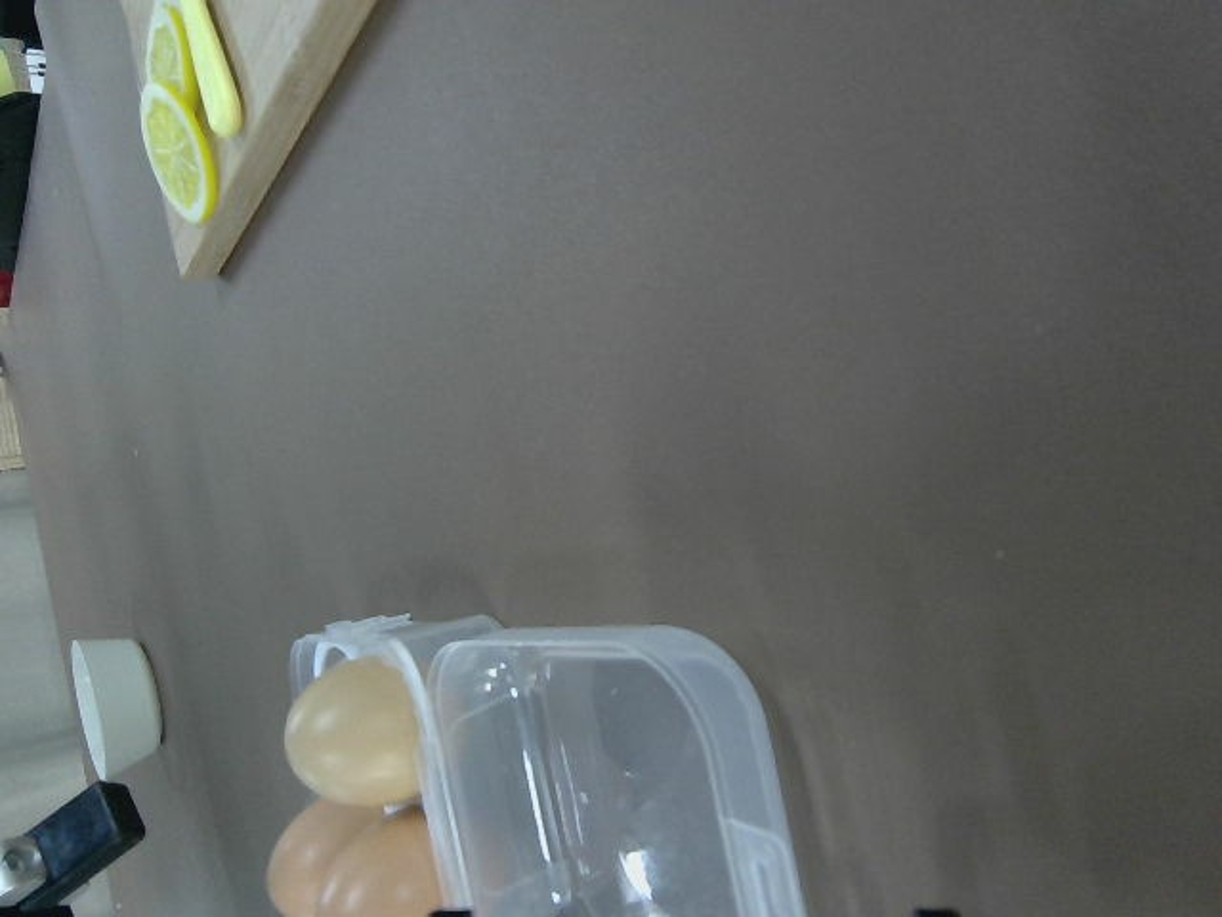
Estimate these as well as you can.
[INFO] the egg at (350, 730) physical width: 3.8 cm.
